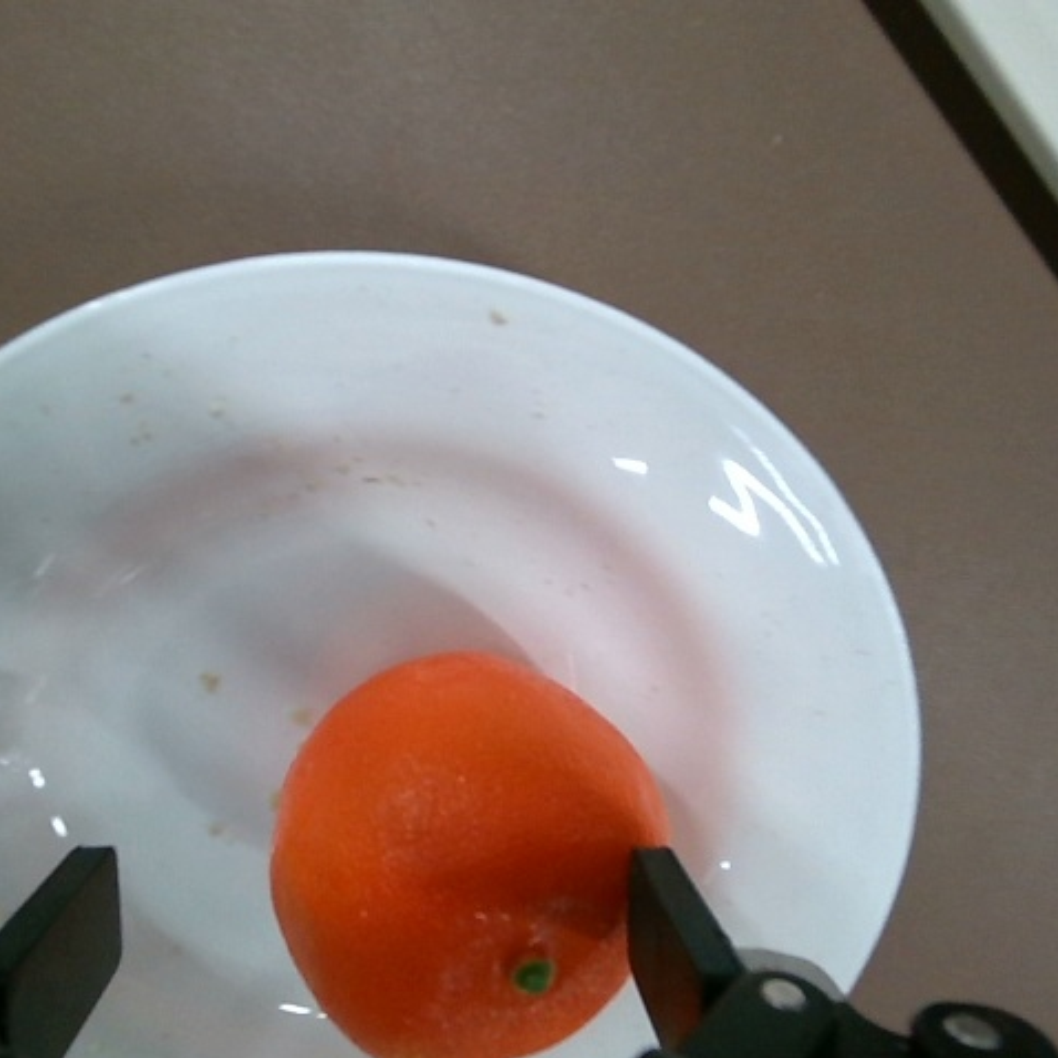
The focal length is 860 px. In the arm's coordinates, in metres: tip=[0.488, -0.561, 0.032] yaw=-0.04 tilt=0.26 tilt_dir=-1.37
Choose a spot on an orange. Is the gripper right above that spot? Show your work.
Orange: pixel (465, 855)
Spot straight below the gripper: (373, 864)
Error right in the picture ≈ 0.014 m
Error up in the picture ≈ 0.022 m
Picture right, in the arm's axes = (cos(yaw), sin(yaw)) = (cos(-0.04), sin(-0.04)) = (0.999, -0.040)
Picture up, in the arm's axes = (-sin(yaw), cos(yaw)) = (0.040, 0.999)
Move = error right * picture right + error up * picture up = 0.014 * (0.999, -0.040) + 0.022 * (0.040, 0.999) = (0.015, 0.021) m
New position = tip + move = (0.488, -0.561) + (0.015, 0.021) = (0.503, -0.540) m
Length of the move = sqrt(0.015^2 + 0.021^2) = 0.026 m
Lined up (within 0.02 m)? 0.026 >= 0.02, so no
